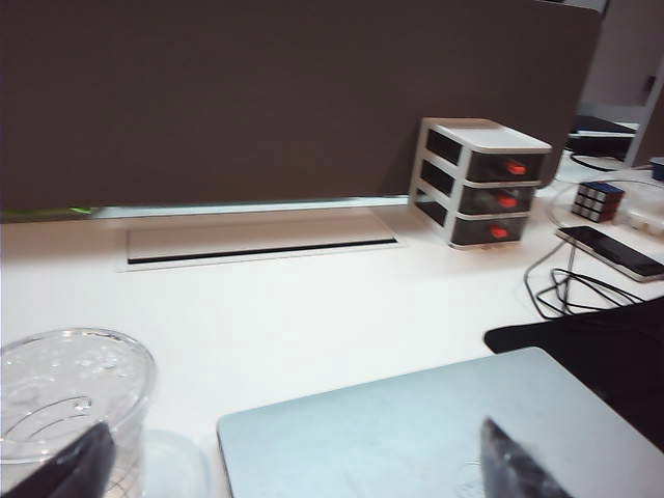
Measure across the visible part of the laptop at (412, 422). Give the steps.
Physical span ≈ 33.2 cm
Edges: (218, 422), (626, 422)
Apparent span = 626 - 218 = 408 px
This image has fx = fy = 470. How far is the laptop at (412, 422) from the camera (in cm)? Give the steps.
Distance from the camera = focal length · physical span / apparent span = 470 · 33.2 / 408 = 38.2 cm
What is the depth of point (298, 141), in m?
0.708
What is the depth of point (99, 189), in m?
0.642
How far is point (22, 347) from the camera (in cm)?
24.9
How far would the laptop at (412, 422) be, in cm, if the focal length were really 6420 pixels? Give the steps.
Distance from the camera = focal length · physical span / apparent span = 6420 · 33.2 / 408 = 522.4 cm
